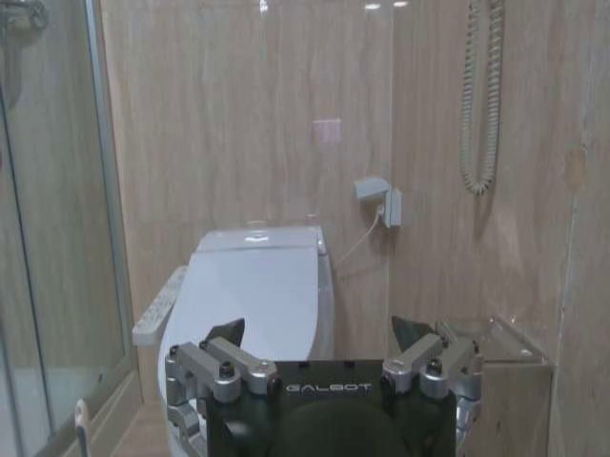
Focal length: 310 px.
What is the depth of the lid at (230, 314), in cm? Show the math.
Real size ≈ 37.4 cm
Edges: (172, 314), (316, 314)
Apparent size = 316 − 172 = 144 px
Depth = focal length × real size / apparent size = 310 × 37.4 / 144 = 80.5 cm
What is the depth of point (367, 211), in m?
1.203
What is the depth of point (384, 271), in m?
1.213
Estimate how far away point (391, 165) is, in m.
1.177
